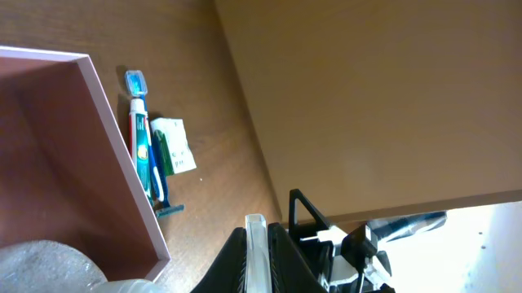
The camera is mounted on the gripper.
- Can u tell how long the green packet is
- 85 millimetres
- In the real world, how wide is the green packet?
- 45 millimetres
- what is distance of the green packet to the camera
- 394 millimetres
